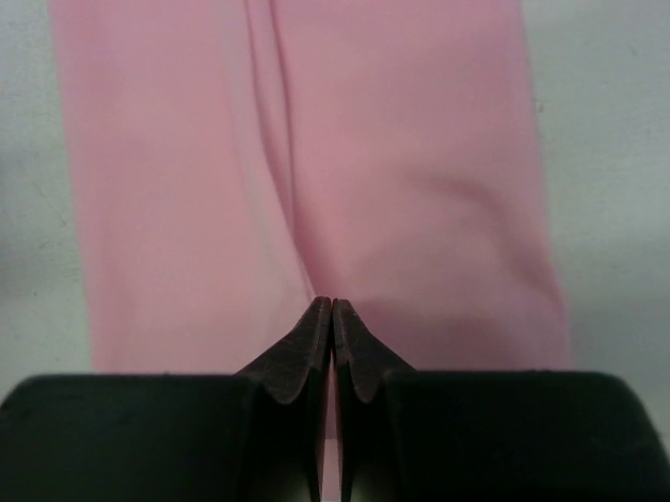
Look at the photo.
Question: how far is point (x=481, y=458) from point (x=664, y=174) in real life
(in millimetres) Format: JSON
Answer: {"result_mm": 174}

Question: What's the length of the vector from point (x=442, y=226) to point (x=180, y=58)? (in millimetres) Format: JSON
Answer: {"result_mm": 146}

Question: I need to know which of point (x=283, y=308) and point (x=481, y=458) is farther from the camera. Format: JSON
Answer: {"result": "point (x=283, y=308)"}

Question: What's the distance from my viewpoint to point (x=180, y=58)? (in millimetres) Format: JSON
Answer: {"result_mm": 198}

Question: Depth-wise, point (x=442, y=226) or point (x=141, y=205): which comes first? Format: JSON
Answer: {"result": "point (x=442, y=226)"}

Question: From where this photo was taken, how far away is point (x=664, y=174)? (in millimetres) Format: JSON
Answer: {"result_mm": 155}

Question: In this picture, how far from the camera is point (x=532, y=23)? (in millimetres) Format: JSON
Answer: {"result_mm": 166}

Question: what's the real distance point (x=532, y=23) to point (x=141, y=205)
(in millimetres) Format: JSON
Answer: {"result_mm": 189}

